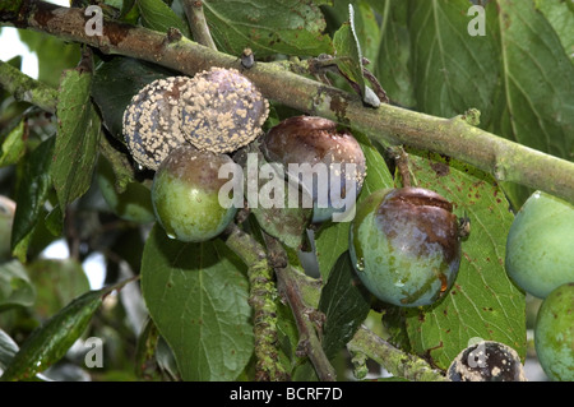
The true width of the green plum at (406,245) is 4.0 cm.
The camera's distance to the green leaf at (477,268) comes out to 45.8 cm.
The distance between the lens and the green plum at (406,245) is 40.4 cm.
The physical length of the cluster of plums at (234,121) comes to roughly 12.3 cm.
From the viewpoint of this photo, the cluster of plums at (234,121) is 40.7 cm away.
